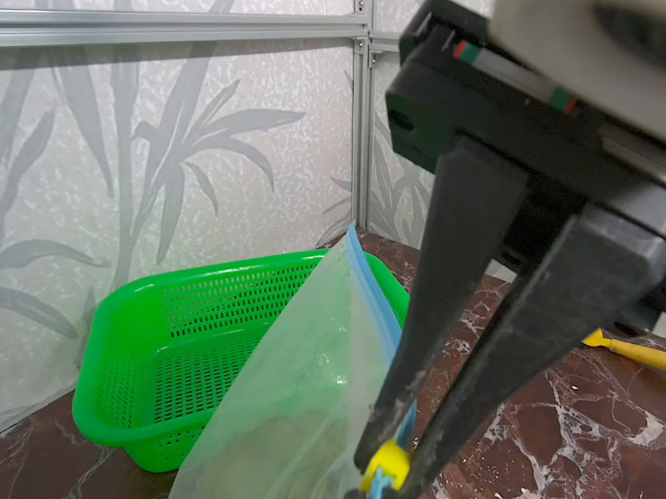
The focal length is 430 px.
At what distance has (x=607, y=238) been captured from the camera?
0.270ft

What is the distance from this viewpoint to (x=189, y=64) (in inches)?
24.63

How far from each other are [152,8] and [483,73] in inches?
23.18

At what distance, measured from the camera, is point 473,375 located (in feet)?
0.306

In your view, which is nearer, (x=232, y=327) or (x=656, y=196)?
(x=656, y=196)

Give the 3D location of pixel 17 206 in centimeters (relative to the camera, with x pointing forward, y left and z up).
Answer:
(51.5, 34.6, 4.3)

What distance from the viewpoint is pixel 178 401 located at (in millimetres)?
543

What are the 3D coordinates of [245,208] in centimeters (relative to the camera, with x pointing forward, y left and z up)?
(76.9, 14.7, 6.5)

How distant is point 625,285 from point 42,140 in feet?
1.940

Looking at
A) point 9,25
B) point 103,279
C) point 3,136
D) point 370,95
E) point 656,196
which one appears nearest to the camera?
point 656,196

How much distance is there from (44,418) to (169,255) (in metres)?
0.248

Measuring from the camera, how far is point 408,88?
0.327 feet

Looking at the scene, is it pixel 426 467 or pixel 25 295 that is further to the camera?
pixel 25 295

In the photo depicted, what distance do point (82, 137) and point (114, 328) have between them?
218mm

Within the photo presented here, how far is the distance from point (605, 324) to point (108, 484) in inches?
20.38

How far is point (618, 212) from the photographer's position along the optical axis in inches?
3.30

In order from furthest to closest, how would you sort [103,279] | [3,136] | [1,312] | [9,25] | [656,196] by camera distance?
[103,279]
[1,312]
[3,136]
[9,25]
[656,196]

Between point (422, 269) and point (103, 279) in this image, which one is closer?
point (422, 269)

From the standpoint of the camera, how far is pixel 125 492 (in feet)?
1.474

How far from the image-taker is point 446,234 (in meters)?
0.096

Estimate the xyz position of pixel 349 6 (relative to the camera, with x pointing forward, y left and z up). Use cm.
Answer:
(82.8, -3.7, 43.1)

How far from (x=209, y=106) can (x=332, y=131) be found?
0.288m

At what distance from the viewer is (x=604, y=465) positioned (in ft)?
1.453
